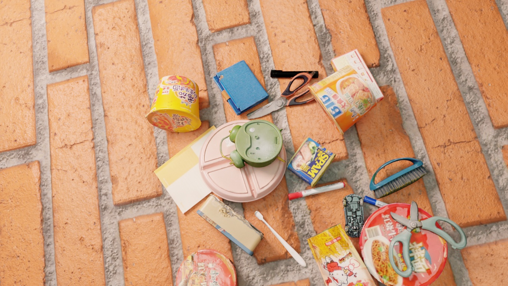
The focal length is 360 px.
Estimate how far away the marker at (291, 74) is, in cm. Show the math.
Opposite edges: (270, 73), (318, 73)
Physical size across the line of sight ≈ 13.3 cm
Size in pixels = 318 - 270 = 48 px
Distance = focal length × physical size / size in pixels = 360 × 13.3 / 48 = 99.8 cm
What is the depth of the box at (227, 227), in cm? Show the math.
Opposite edges: (203, 202), (257, 245)
Physical size across the line of sight ≈ 16.8 cm
Size in pixels = √((257 - 203)² + (245 - 202)²) = 69 px
Distance = focal length × physical size / size in pixels = 360 × 16.8 / 69 = 87.7 cm
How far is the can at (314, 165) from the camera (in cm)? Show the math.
Opposite edges: (321, 145), (298, 176)
Physical size across the line of sight ≈ 9.8 cm
Size in pixels = √((321 - 298)² + (176 - 145)²) = 39 px
Distance = focal length × physical size / size in pixels = 360 × 9.8 / 39 = 90.5 cm
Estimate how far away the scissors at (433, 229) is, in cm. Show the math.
Opposite edges: (391, 266), (462, 229)
Physical size across the line of sight ≈ 17.6 cm
Size in pixels = √((462 - 391)² + (266 - 229)²) = 80 px
Distance = focal length × physical size / size in pixels = 360 × 17.6 / 80 = 79.2 cm
